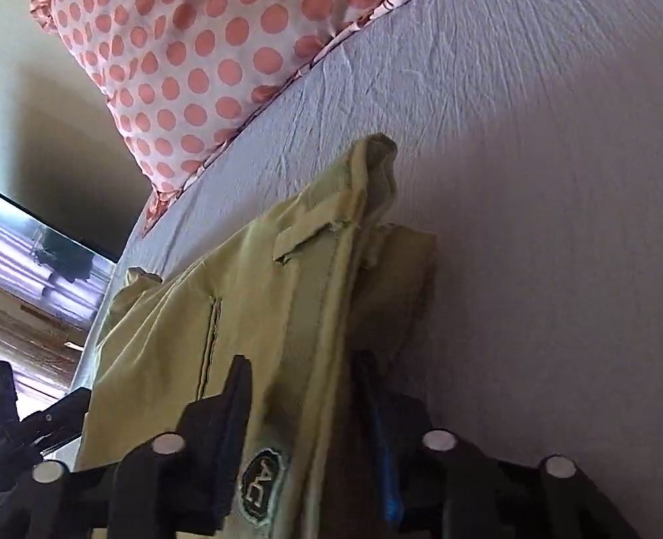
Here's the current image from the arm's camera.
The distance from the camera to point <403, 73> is 0.225 metres.
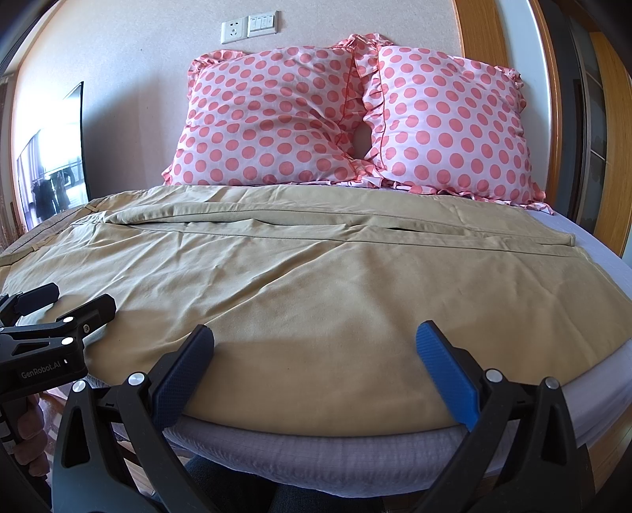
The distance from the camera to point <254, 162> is 0.443 metres.
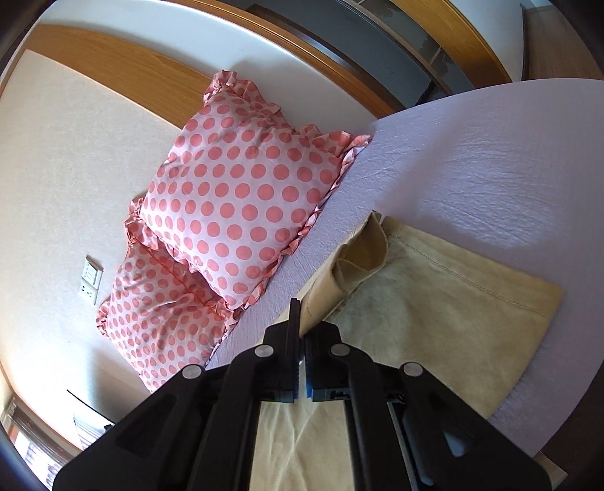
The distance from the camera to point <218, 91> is 0.454 metres.
